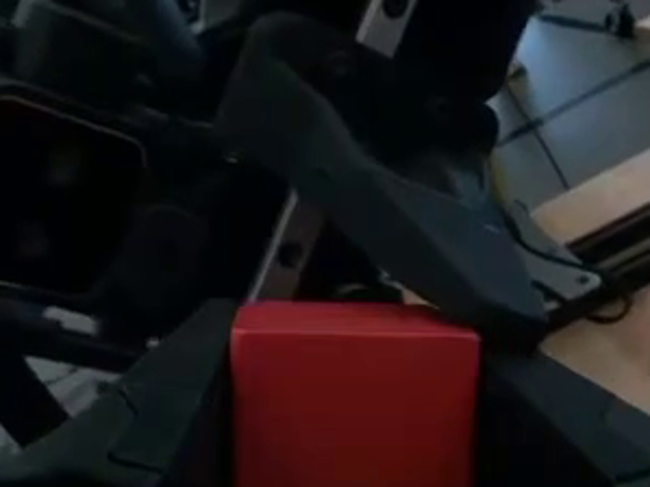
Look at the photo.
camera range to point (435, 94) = 16.3 cm
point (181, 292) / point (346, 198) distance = 6.4 cm
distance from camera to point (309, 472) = 8.7 cm
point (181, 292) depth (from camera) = 17.3 cm
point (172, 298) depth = 17.3 cm
